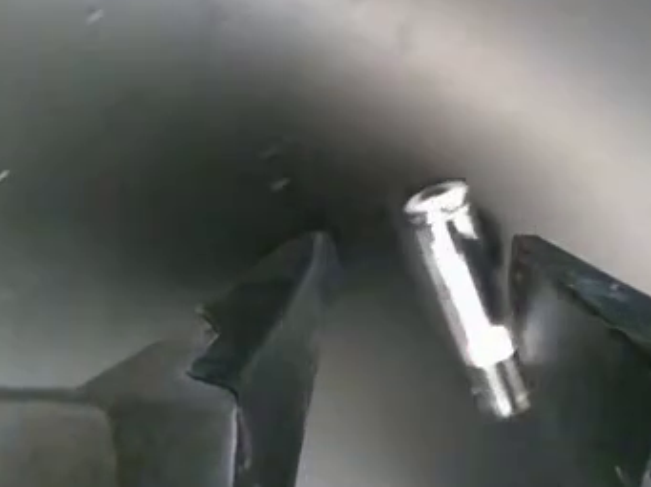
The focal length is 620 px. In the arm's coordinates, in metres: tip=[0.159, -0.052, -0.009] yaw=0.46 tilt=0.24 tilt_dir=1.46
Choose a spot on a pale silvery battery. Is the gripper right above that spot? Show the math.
Pale silvery battery: at (459, 295)
Going straight down, the gripper lands at: (406, 262)
Offset right in the picture ≈ 0.009 m
Offset up in the picture ≈ -0.005 m
Picture right, in the arm's axes = (cos(yaw), sin(yaw)) = (cos(0.46), sin(0.46)) = (0.896, 0.444)
Picture up, in the arm's axes = (-sin(yaw), cos(yaw)) = (-0.444, 0.896)
Move = offset right × picture right + offset up × picture up = 0.009 × (0.896, 0.444) + (-0.005) × (-0.444, 0.896) = (0.010, 0.000) m
Target = tip + move = (0.159, -0.052) + (0.010, 0.000) = (0.169, -0.052) m
Distance to move = √(0.010² + 0.000²) = 0.010 m
Lined up (within 0.02 m)? 0.010 < 0.02, so yes
